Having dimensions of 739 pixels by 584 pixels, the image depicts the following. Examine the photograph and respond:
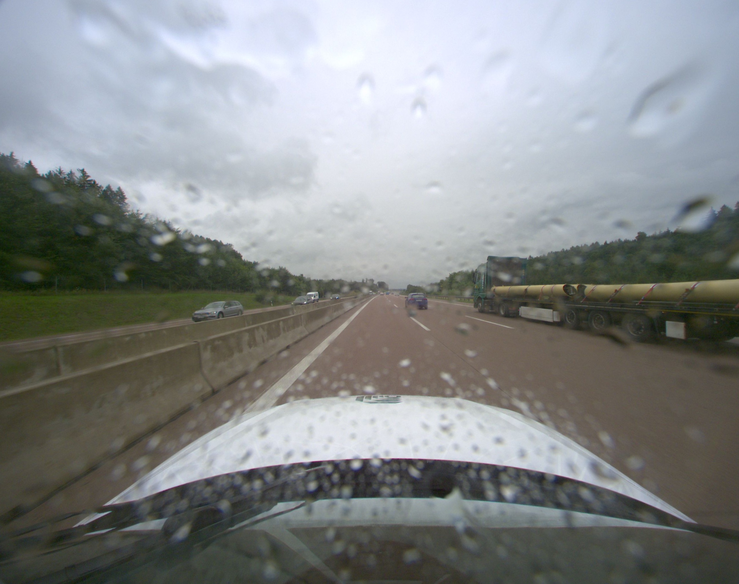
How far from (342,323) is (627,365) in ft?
36.3

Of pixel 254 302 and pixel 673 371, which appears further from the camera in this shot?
pixel 254 302

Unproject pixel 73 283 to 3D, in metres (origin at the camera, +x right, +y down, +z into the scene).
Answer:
(-33.41, -0.71, 30.69)

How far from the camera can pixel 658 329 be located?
7.35 meters

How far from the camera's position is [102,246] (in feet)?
103

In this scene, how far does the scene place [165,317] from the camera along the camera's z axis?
31989 mm

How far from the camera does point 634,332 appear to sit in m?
8.06

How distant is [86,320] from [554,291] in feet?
116

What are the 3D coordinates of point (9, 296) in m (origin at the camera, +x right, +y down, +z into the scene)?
(-31.18, 0.56, 23.63)

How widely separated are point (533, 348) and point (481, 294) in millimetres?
12925

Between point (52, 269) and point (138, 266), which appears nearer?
point (52, 269)

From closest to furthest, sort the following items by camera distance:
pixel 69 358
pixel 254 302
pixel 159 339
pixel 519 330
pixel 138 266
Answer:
pixel 69 358
pixel 159 339
pixel 519 330
pixel 138 266
pixel 254 302

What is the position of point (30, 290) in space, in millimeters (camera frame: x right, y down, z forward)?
(-34661, -27, 27801)

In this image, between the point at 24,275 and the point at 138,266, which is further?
the point at 138,266

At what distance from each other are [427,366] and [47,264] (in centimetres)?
4175

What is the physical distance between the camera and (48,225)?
29080 millimetres

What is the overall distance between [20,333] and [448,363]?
29.4 metres

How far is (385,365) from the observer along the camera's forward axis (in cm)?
587

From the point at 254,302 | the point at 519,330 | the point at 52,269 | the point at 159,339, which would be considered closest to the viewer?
the point at 159,339

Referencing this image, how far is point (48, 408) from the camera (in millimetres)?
2305

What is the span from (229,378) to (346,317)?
1288 cm

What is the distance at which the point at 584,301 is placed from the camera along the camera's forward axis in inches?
429

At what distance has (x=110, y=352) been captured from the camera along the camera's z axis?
16.9 ft
